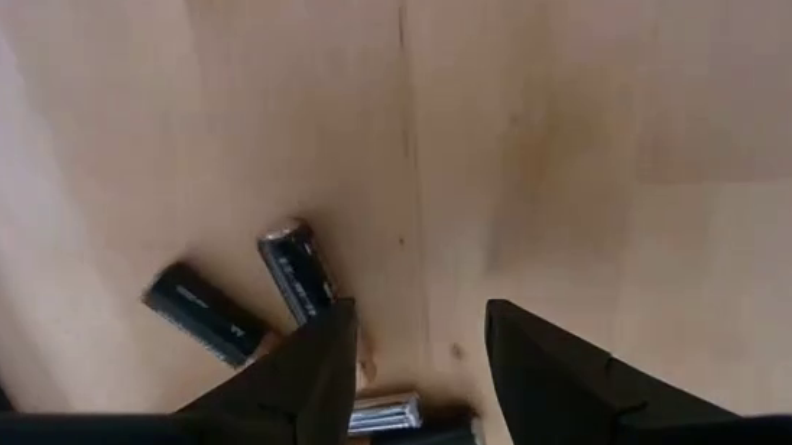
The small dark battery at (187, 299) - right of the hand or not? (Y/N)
N

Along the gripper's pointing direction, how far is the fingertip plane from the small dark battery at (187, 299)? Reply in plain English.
1.4 cm along the approach axis.

